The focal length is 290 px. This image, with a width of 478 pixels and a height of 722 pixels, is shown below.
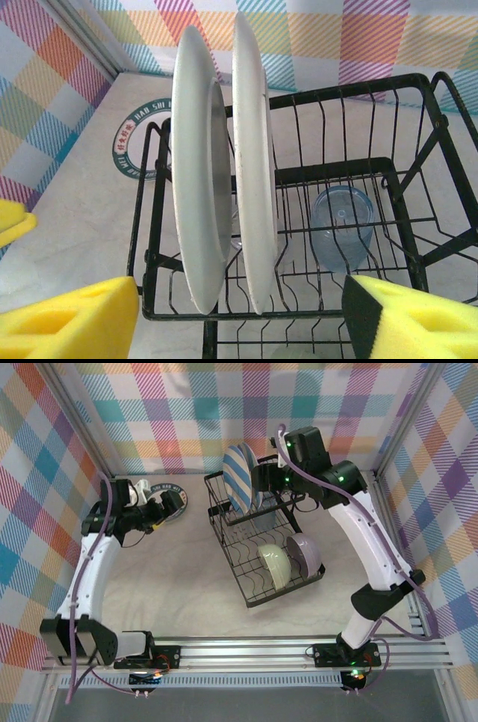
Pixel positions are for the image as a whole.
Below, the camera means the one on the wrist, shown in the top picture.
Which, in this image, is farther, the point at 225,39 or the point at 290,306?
the point at 225,39

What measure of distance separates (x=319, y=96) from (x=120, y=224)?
45.9 cm

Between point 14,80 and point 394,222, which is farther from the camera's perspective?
point 14,80

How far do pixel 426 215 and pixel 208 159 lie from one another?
0.424m

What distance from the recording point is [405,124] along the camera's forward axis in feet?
1.692

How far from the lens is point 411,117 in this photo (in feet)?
1.702

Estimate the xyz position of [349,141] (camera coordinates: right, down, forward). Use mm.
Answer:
(206, -70, 529)

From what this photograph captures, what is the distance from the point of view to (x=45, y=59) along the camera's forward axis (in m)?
0.659

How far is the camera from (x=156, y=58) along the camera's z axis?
28.16 inches

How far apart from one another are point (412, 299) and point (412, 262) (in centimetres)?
35.9

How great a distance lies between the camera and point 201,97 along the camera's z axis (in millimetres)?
156

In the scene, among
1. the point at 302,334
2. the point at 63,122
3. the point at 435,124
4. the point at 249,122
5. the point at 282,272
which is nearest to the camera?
the point at 249,122

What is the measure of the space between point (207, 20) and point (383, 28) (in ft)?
1.004

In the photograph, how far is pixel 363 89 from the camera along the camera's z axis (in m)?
0.284

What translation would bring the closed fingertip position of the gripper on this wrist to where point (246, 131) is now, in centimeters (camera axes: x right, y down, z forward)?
(0.3, -5.6, 3.7)

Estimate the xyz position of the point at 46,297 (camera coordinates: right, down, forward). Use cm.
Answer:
(-36.4, 22.4, 55.8)

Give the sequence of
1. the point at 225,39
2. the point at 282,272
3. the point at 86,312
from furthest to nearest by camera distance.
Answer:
1. the point at 225,39
2. the point at 282,272
3. the point at 86,312

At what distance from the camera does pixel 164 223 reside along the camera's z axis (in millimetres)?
558

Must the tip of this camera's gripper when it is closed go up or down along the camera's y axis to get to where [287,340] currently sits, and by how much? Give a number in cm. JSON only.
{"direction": "down", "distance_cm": 19.3}

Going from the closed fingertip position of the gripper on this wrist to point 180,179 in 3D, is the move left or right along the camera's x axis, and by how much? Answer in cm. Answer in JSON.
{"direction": "left", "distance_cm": 2.6}

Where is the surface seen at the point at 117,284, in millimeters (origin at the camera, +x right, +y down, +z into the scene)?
(-34, 29, 83)

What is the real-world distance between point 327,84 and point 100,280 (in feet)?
1.880

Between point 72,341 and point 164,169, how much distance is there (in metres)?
0.259

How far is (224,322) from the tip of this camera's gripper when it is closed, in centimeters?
40.5

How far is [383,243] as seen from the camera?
43.9 cm

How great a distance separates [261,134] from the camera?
0.471 ft

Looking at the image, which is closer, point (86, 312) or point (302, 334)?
point (86, 312)
